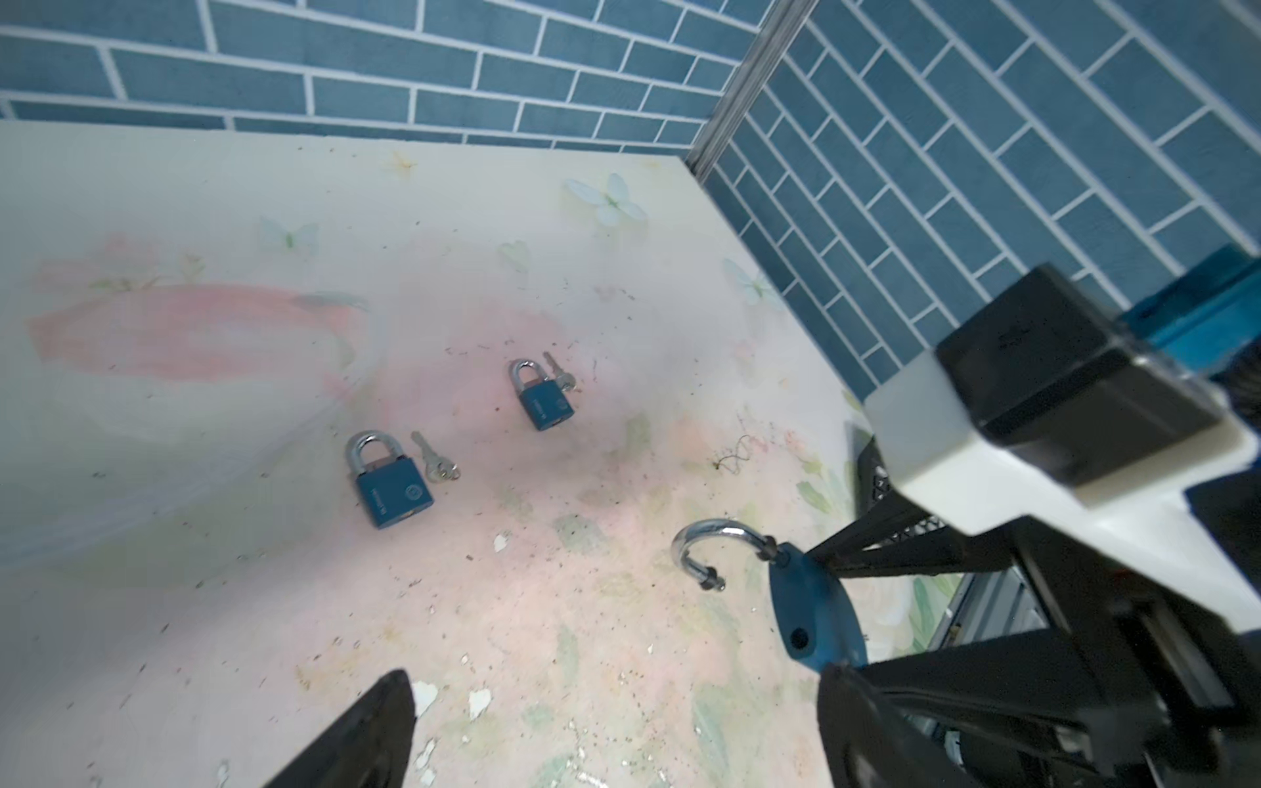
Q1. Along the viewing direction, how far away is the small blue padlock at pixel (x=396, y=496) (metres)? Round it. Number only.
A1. 0.30

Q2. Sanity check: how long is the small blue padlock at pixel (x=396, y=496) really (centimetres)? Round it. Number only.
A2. 7

